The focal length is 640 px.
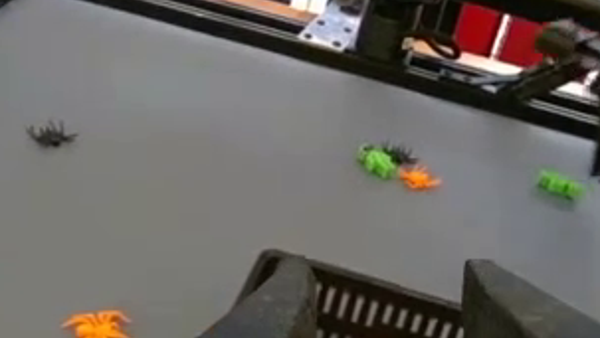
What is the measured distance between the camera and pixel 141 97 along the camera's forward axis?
527mm

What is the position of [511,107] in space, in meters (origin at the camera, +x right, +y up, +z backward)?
(0.211, 0.061, -0.635)

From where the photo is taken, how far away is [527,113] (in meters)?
0.63

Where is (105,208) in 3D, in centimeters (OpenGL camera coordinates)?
(-11.8, -2.4, -39.4)

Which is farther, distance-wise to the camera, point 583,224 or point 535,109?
point 535,109

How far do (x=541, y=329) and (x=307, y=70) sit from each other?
576 millimetres

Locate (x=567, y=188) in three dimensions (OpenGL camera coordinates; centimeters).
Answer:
(21.8, -1.6, -51.8)

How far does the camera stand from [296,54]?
0.66 meters

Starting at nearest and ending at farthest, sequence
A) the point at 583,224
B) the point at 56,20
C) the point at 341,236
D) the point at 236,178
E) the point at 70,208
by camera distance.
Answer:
the point at 70,208
the point at 341,236
the point at 236,178
the point at 583,224
the point at 56,20

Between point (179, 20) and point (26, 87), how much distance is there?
0.702ft

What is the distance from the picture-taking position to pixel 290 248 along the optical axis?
39.5 centimetres

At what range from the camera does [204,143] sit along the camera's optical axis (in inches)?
19.07

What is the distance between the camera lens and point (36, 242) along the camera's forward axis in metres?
0.36

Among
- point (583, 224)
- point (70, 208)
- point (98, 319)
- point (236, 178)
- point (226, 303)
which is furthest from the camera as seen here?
point (583, 224)

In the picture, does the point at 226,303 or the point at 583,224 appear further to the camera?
the point at 583,224

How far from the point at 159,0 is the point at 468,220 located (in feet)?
1.39

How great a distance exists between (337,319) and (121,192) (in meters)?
0.18

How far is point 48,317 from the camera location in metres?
0.31

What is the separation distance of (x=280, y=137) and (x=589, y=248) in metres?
0.24

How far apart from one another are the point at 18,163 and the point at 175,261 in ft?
0.44

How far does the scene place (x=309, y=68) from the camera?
2.114 feet

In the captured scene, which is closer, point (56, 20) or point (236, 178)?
point (236, 178)

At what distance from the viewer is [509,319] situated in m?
0.08
